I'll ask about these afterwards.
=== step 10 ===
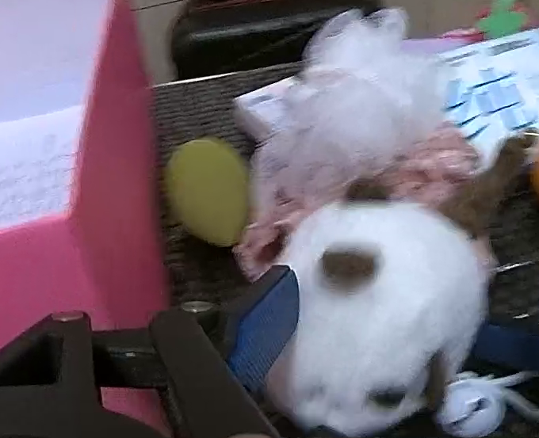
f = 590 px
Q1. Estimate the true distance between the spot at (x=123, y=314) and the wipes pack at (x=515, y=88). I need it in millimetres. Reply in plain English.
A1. Around 220 millimetres.

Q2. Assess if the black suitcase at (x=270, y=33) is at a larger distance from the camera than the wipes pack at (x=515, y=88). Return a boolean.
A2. true

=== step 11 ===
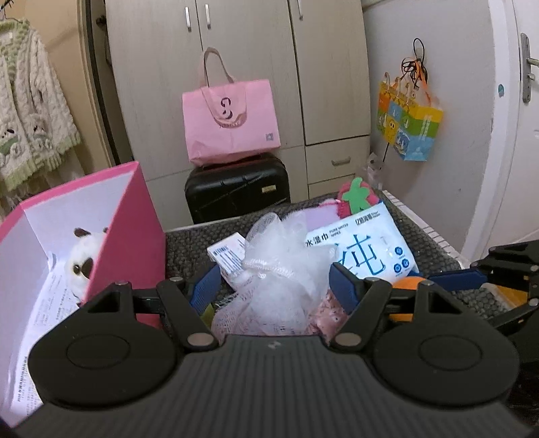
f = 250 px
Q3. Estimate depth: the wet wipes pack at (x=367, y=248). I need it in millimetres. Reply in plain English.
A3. Around 197 millimetres.

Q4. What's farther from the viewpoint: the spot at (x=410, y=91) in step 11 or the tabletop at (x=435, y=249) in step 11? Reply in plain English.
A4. It would be the spot at (x=410, y=91) in step 11.

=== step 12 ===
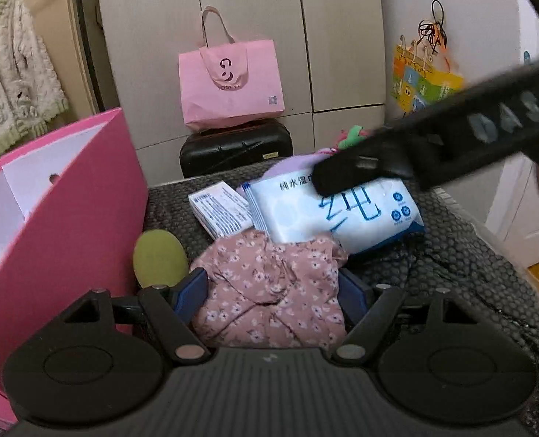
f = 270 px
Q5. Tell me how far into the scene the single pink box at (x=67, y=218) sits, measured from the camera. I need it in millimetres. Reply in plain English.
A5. Estimated at 113 millimetres.

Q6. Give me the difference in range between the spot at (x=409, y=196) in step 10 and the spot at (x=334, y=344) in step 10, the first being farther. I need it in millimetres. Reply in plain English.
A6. I'd say 75 millimetres.

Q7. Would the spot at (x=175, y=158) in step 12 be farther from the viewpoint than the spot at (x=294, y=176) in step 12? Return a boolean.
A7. true

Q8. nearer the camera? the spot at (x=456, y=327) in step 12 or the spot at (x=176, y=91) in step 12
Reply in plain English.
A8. The spot at (x=456, y=327) in step 12 is the nearer one.

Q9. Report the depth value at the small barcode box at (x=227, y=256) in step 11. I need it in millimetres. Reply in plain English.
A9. I'd estimate 241 millimetres.

